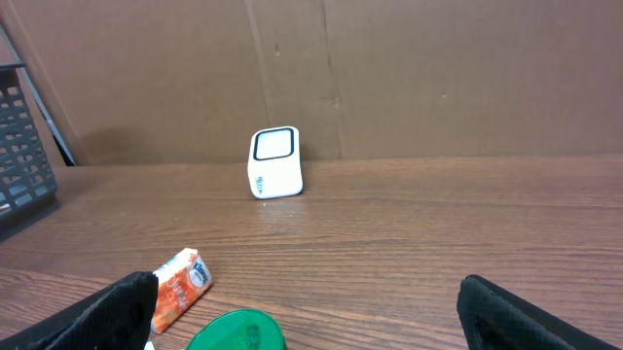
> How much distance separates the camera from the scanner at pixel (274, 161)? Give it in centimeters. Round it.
53 centimeters.
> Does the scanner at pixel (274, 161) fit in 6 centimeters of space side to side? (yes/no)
No.
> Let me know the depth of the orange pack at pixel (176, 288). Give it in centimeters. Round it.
33 centimeters.
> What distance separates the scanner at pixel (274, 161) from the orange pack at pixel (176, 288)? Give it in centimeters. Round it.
26 centimeters.
